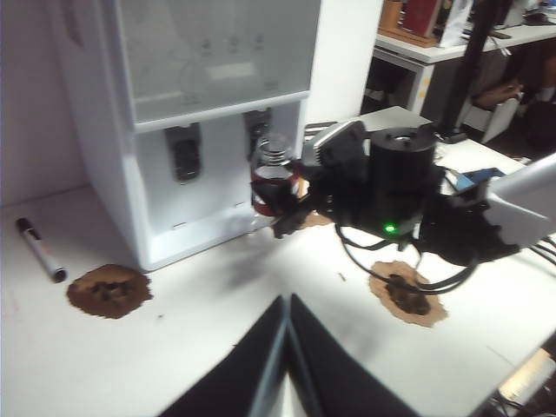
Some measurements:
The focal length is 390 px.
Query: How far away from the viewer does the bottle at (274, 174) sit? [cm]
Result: Around 48.0 cm.
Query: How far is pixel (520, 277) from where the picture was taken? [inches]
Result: That's 23.0 in.
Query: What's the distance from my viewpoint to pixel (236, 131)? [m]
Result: Roughly 0.524 m.
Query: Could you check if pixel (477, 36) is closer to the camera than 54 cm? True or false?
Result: False.
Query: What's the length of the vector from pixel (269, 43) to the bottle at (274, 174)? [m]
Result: Roughly 0.147 m in a straight line.
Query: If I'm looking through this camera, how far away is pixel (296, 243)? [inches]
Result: It's roughly 24.0 in from the lens.
